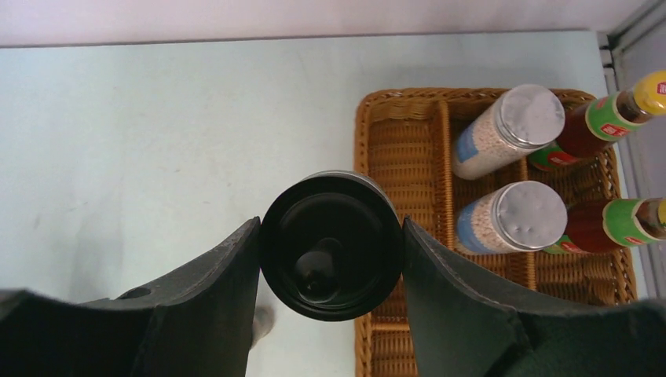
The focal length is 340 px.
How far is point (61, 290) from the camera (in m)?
0.430
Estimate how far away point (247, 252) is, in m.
0.117
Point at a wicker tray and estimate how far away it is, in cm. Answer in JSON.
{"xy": [410, 119], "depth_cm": 45.2}
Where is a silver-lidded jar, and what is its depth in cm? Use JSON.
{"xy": [519, 125], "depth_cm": 29.2}
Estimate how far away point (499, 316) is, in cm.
6.2
